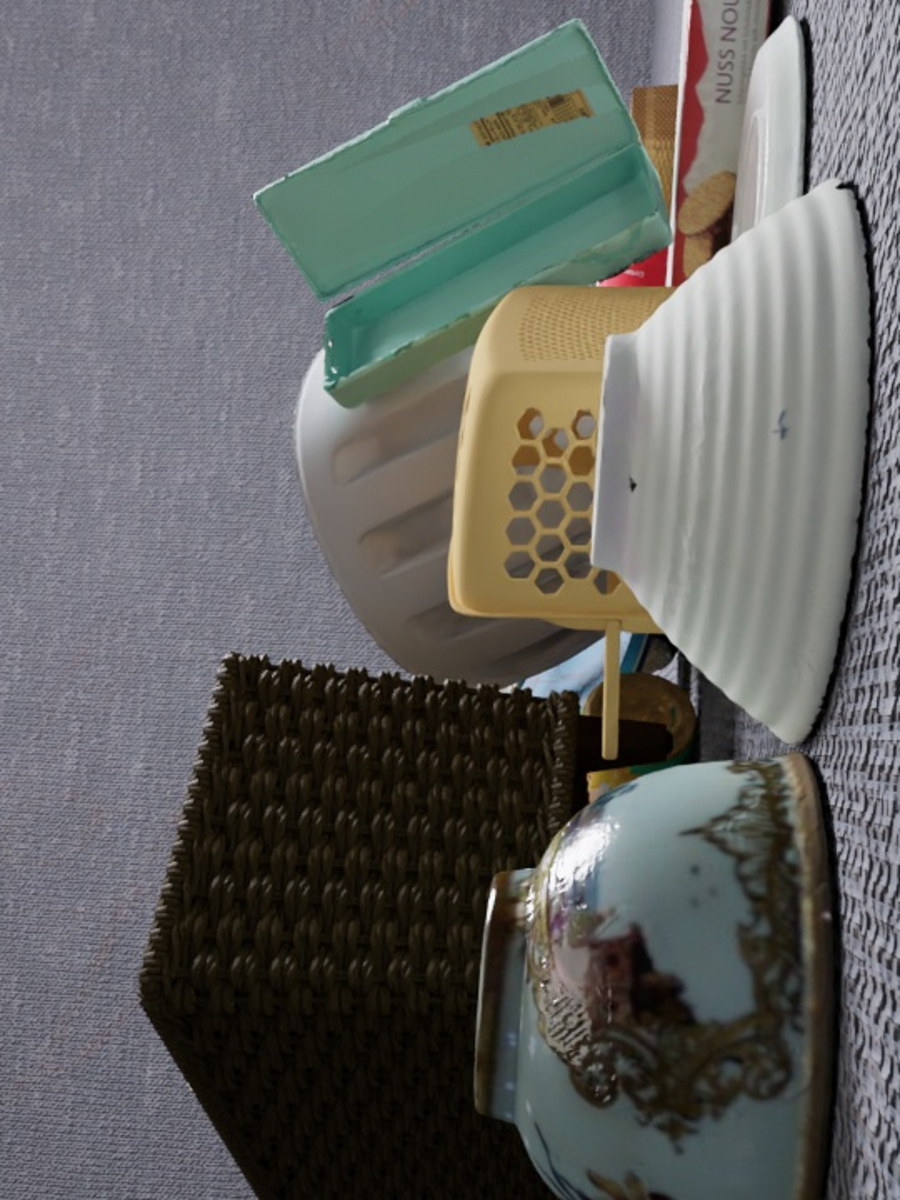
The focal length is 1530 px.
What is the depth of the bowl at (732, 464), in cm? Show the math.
Edge pixels: (824, 182), (785, 742)
True size ≈ 17.9 cm
Size in pixels = √((824 − 785)² + (742 − 182)²) = 561 px
Depth = focal length × true size / size in pixels = 1530 × 17.9 / 561 = 48.8 cm
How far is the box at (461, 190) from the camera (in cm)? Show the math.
Edge pixels: (313, 290), (635, 124)
True size ≈ 17.3 cm
Size in pixels = √((635 − 313)² + (290 − 124)²) = 362 px
Depth = focal length × true size / size in pixels = 1530 × 17.3 / 362 = 73.1 cm
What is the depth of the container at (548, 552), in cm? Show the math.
Edge pixels: (622, 287), (604, 757)
True size ≈ 20.5 cm
Size in pixels = √((622 − 604)² + (757 − 287)²) = 470 px
Depth = focal length × true size / size in pixels = 1530 × 20.5 / 470 = 66.7 cm
